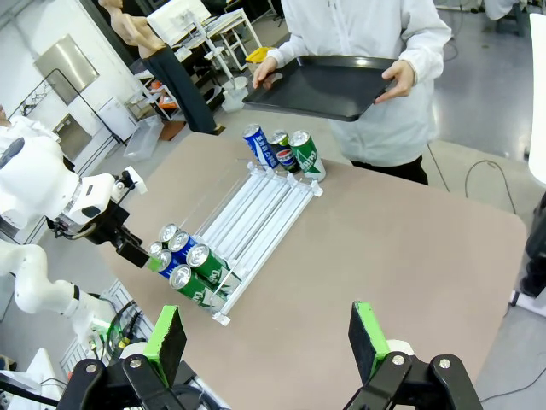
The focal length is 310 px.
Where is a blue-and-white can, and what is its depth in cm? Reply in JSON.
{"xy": [254, 137], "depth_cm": 77.2}
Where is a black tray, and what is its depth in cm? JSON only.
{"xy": [336, 87], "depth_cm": 62.8}
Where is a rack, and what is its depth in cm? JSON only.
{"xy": [243, 230], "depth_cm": 75.4}
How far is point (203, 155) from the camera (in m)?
1.06
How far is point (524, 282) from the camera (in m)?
1.09
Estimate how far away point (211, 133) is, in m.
2.89
